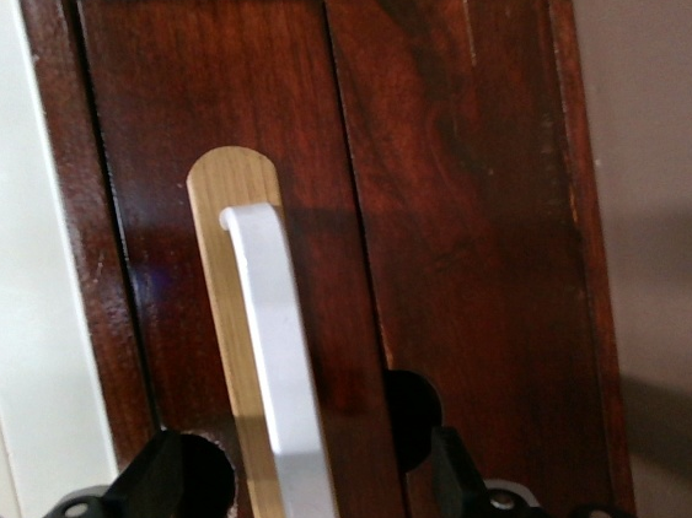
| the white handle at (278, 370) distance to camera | 13.2 centimetres |
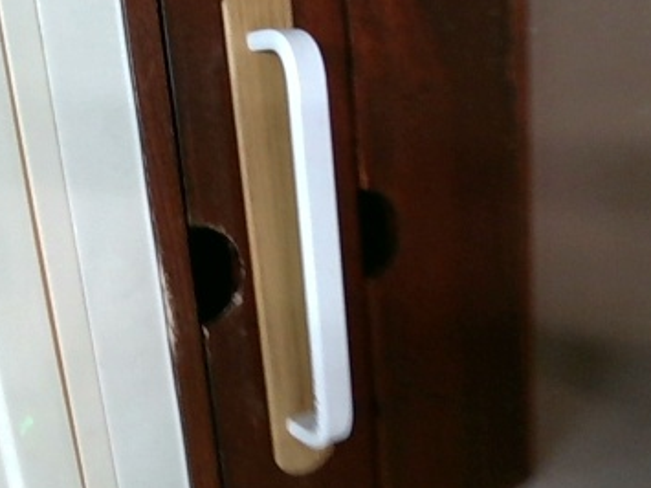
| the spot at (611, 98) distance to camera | 32.5 centimetres |
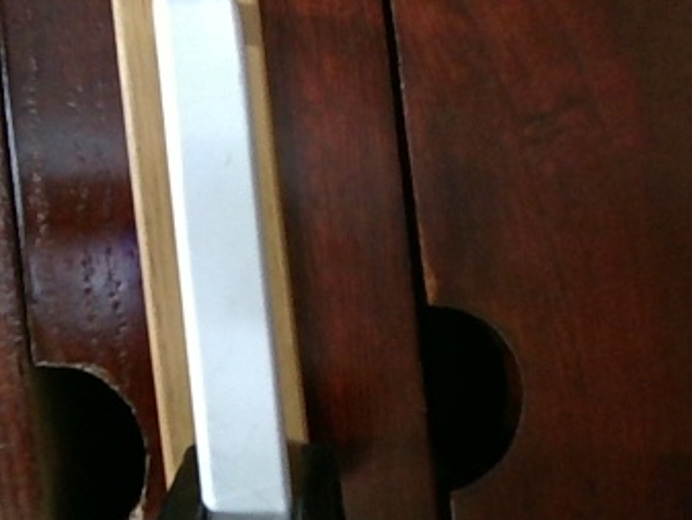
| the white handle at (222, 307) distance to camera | 13.7 centimetres |
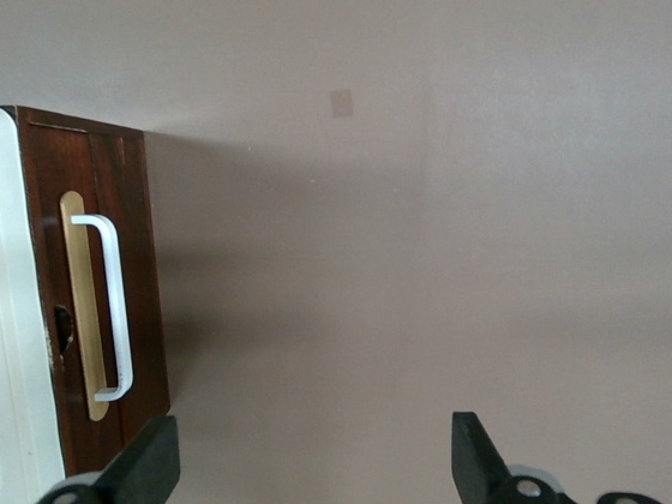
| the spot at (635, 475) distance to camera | 59.7 centimetres |
